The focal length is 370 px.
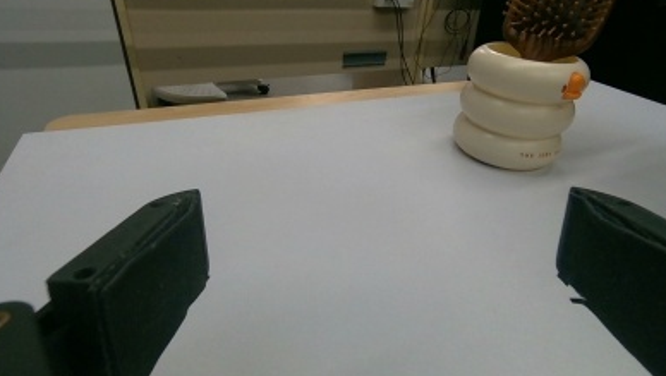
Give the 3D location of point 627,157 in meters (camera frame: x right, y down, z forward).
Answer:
(0.311, -0.033, 0.382)

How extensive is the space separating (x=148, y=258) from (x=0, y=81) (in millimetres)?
1434

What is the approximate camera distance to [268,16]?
136.0 cm

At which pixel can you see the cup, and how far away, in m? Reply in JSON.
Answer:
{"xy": [520, 115], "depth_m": 0.309}

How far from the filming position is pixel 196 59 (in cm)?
134.5

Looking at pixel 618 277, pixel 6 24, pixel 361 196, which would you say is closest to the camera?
pixel 618 277

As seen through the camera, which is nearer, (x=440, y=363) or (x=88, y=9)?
(x=440, y=363)

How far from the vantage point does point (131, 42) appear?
4.024 ft

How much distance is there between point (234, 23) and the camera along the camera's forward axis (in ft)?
4.35

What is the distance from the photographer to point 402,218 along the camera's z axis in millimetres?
272

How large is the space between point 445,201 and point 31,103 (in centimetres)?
136.7

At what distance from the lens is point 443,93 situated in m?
0.52

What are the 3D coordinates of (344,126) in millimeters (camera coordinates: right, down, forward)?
(12, -68, 408)

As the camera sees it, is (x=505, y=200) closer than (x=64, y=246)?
No

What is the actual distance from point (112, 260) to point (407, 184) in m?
0.27

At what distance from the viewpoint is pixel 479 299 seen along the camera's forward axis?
212 millimetres

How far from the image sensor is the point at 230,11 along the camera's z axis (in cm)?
129.7

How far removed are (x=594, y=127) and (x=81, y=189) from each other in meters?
0.54
